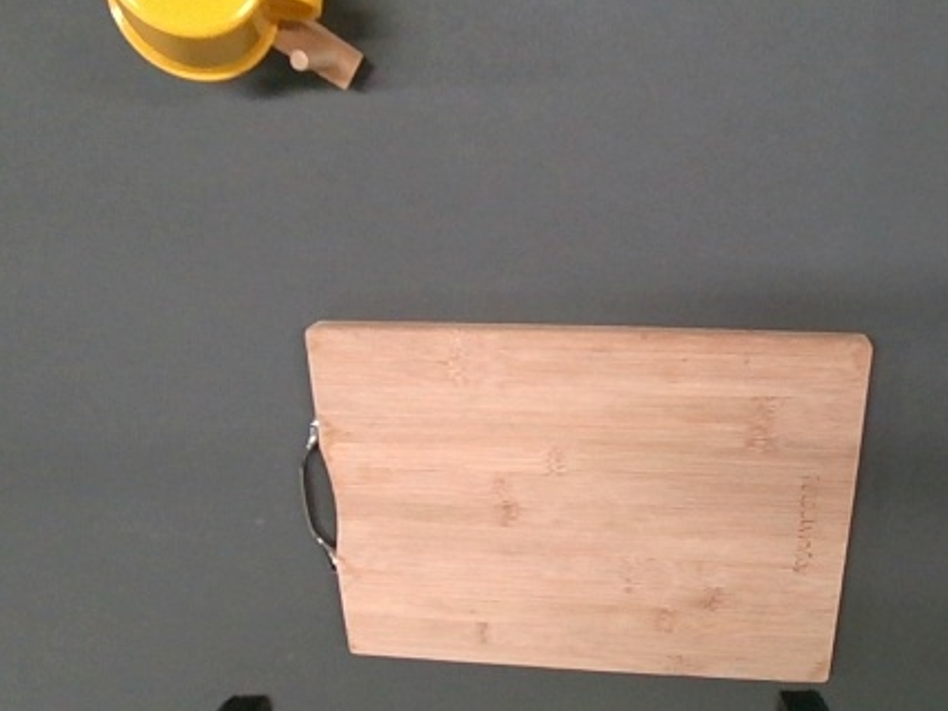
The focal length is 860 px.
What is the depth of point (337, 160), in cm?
48.5
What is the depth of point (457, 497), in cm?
54.6
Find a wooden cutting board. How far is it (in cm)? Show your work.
Position in the image: (623, 501)
Edges: (334, 492), (850, 509)
Size in the image = √((850 − 334)² + (509 − 492)²) = 516 px
Actual size ≈ 32.5 cm
Depth = focal length × actual size / size in the image = 860 × 32.5 / 516 = 54.2 cm
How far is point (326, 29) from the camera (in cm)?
44.9
